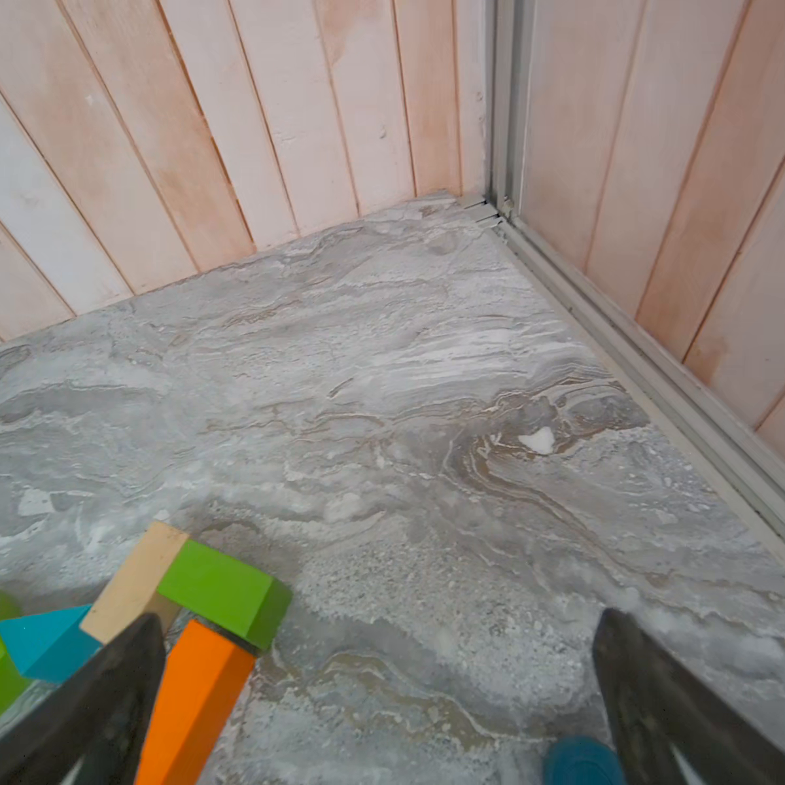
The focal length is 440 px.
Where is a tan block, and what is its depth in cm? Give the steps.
Pixel: (130, 598)
Edges: (117, 571), (178, 612)
Size in the image = √((178 - 117)² + (612 - 571)²) = 73 px
True size ≈ 3.9 cm
Distance from the camera = focal length · true size / size in the image = 440 · 3.9 / 73 = 23.5 cm
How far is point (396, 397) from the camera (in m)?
0.325
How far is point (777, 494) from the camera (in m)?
0.262
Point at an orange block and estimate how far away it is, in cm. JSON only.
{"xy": [209, 666], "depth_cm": 20.6}
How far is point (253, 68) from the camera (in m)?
0.375
